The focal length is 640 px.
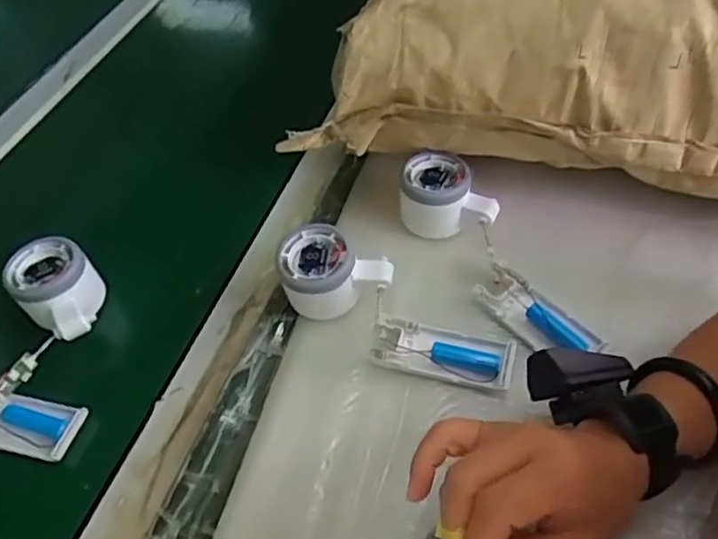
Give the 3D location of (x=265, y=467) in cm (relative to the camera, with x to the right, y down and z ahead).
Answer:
(-6.4, 13.6, 44.6)

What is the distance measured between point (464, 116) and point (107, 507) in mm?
367

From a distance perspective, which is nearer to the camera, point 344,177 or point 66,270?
point 66,270

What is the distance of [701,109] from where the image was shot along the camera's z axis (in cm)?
43.4

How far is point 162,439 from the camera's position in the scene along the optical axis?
462 millimetres

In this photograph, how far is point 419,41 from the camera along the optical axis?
18.24 inches

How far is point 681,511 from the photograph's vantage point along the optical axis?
38.7 cm

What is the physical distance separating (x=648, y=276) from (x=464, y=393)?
0.19 m

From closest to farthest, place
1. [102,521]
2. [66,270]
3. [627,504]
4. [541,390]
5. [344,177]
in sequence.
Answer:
[627,504], [541,390], [102,521], [66,270], [344,177]

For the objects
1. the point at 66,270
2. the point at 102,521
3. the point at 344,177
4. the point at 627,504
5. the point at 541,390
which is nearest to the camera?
the point at 627,504

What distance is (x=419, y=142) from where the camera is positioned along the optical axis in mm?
528

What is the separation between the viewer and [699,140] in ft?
1.47

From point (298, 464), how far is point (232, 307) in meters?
0.15

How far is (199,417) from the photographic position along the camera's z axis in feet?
1.53

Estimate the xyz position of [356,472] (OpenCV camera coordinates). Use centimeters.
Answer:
(-0.1, 13.9, 44.1)

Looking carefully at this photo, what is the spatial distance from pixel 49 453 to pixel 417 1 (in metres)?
0.41

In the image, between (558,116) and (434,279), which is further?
(434,279)

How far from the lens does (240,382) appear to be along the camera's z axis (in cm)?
48.1

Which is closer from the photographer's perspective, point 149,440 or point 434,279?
point 149,440

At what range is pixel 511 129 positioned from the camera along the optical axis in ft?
1.56

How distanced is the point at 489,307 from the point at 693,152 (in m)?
0.19

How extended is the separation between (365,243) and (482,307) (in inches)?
4.45

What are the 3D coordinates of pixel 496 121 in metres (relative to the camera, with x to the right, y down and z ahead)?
(0.103, -0.110, 0.469)
